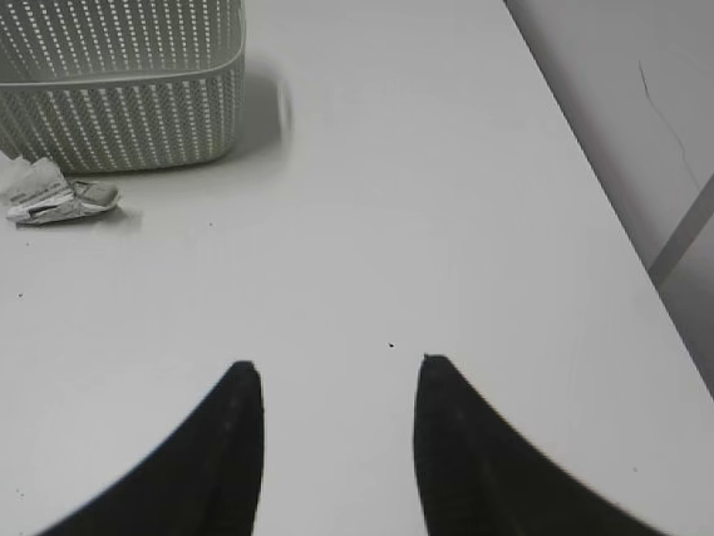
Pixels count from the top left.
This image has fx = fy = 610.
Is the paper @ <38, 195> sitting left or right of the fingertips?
Left for the paper @ <38, 195>.
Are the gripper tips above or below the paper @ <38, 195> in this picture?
The gripper tips appear below the paper @ <38, 195> in the picture.
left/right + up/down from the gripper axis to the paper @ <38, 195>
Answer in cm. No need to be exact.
In the gripper frame, pointing the fingers straight at the paper @ <38, 195> calls for a shift of 21 cm to the left and 5 cm down.
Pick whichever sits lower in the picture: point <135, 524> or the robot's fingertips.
In the picture, point <135, 524> appears lower than the robot's fingertips.
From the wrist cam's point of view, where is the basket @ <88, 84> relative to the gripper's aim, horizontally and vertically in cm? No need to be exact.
Jog 16 cm to the left and 2 cm up.
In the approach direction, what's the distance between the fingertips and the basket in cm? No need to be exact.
Roughly 32 cm.
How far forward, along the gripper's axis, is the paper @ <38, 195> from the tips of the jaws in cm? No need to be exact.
Approx. 33 cm.
